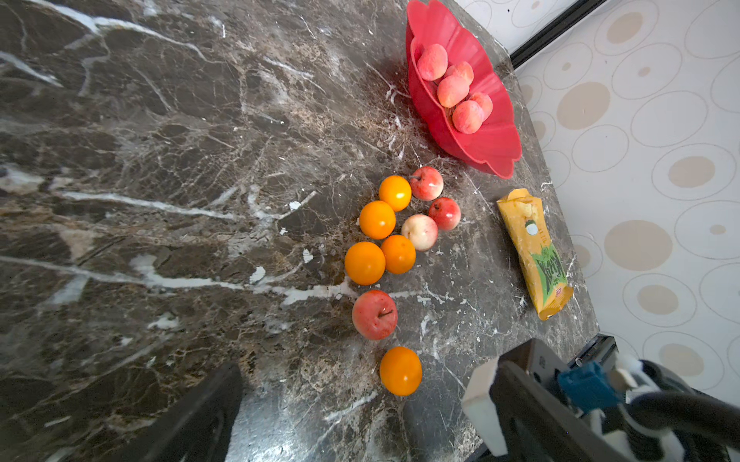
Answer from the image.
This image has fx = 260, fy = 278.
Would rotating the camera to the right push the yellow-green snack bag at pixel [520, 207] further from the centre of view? No
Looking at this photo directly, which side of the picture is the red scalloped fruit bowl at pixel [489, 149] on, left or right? Right
